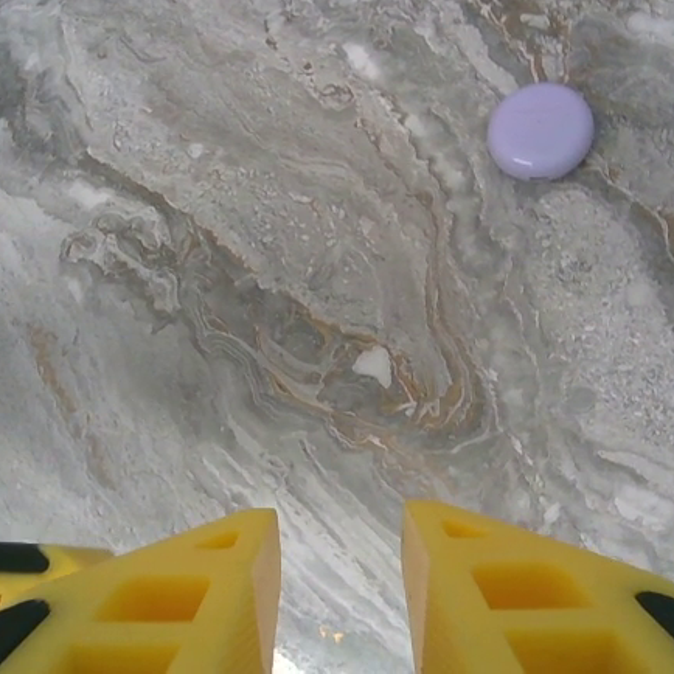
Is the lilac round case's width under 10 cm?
Yes

